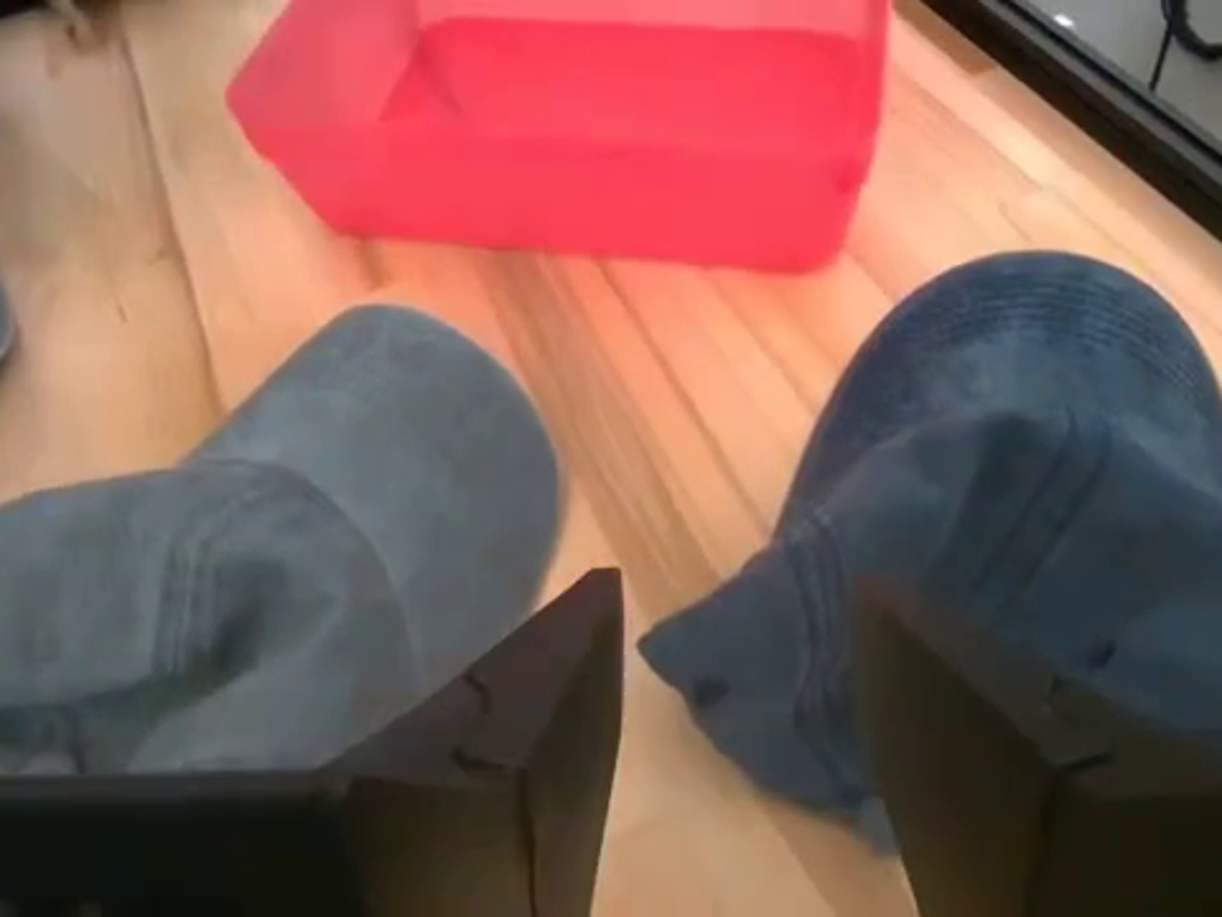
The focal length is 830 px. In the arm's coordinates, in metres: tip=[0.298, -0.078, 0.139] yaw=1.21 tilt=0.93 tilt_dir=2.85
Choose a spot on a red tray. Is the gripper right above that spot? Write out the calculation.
Red tray: at (596, 115)
Going straight down, the gripper lands at: (753, 809)
Error right in the image: about -0.058 m
Error up in the image: about 0.318 m
Image right, in the arm's axes = (cos(yaw), sin(yaw)) = (cos(1.21), sin(1.21)) = (0.353, 0.936)
Image up, in the arm's axes = (-sin(yaw), cos(yaw)) = (-0.936, 0.353)
Move = error right * image right + error up * image up = -0.058 * (0.353, 0.936) + 0.318 * (-0.936, 0.353) = (-0.318, 0.058) m
New position = tip + move = (0.298, -0.078) + (-0.318, 0.058) = (-0.020, -0.020) m
Length of the move = sqrt((-0.318)^2 + 0.058^2) = 0.323 m
Lined up (within 0.02 m)? 0.323 >= 0.02, so no
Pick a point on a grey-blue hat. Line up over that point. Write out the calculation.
Grey-blue hat: at (263, 587)
Going straight down, the gripper lands at: (753, 809)
Error right in the image: about -0.128 m
Error up in the image: about 0.048 m
Image right, in the arm's axes = (cos(yaw), sin(yaw)) = (cos(1.21), sin(1.21)) = (0.353, 0.936)
Image up, in the arm's axes = (-sin(yaw), cos(yaw)) = (-0.936, 0.353)
Move = error right * image right + error up * image up = -0.128 * (0.353, 0.936) + 0.048 * (-0.936, 0.353) = (-0.090, -0.103) m
New position = tip + move = (0.298, -0.078) + (-0.090, -0.103) = (0.208, -0.181) m
Length of the move = sqrt((-0.090)^2 + (-0.103)^2) = 0.137 m
Lined up already (within 0.02 m)? 0.137 >= 0.02, so no
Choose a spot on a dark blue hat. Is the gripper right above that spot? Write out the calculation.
Dark blue hat: at (1055, 485)
Going straight down, the gripper lands at: (753, 809)
Error right in the image: about 0.086 m
Error up in the image: about 0.071 m
Image right, in the arm's axes = (cos(yaw), sin(yaw)) = (cos(1.21), sin(1.21)) = (0.353, 0.936)
Image up, in the arm's axes = (-sin(yaw), cos(yaw)) = (-0.936, 0.353)
Move = error right * image right + error up * image up = 0.086 * (0.353, 0.936) + 0.071 * (-0.936, 0.353) = (-0.036, 0.106) m
New position = tip + move = (0.298, -0.078) + (-0.036, 0.106) = (0.262, 0.028) m
Length of the move = sqrt((-0.036)^2 + 0.106^2) = 0.112 m
Lined up (within 0.02 m)? 0.112 >= 0.02, so no
